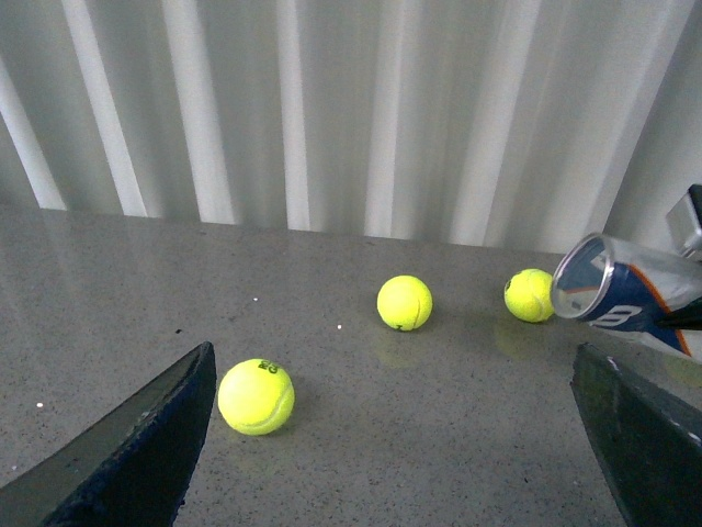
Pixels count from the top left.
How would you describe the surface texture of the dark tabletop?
Finely speckled
Please tell me whether the tennis can near (625, 302) or point (79, 272) is farther from the camera.
Point (79, 272).
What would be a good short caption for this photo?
Robot gripper facing balls and a tilted container
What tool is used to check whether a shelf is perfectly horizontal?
A spirit level
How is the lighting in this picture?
The scene is lit softly and fairly evenly, without harsh shadows.
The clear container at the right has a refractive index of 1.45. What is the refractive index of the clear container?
1.45
